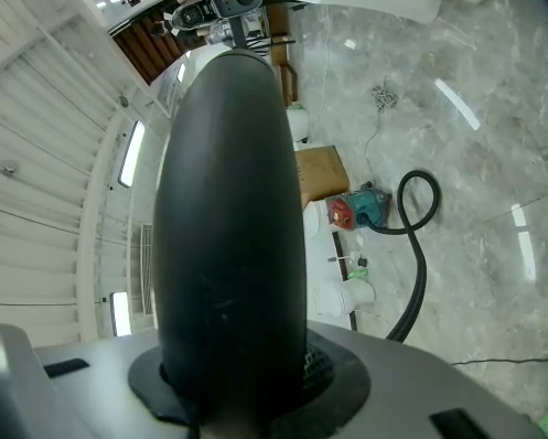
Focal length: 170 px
Is pixel [371, 122] nearer to the camera than pixel [355, 140], or the other way round? Answer in a sentence. Pixel [371, 122] is the nearer one.
Is pixel [323, 118] nearer to the camera than pixel [360, 136], or the other way round? Answer in a sentence. Pixel [360, 136] is the nearer one.
Is pixel [311, 306] nearer to the camera than pixel [108, 257], or the other way round? Answer in a sentence. Pixel [108, 257] is the nearer one.
How far off is pixel [337, 89] from whoever took this picture? Answer in a sentence. I'd say 1.45 m.
What is the true 3D distance from pixel [108, 257] to pixel [360, 136]? Tell me briefly. approx 2.92 m
Compute the norm of the vector from pixel [337, 89] to pixel [371, 122]. Tell me briefly. Just about 0.61 m.
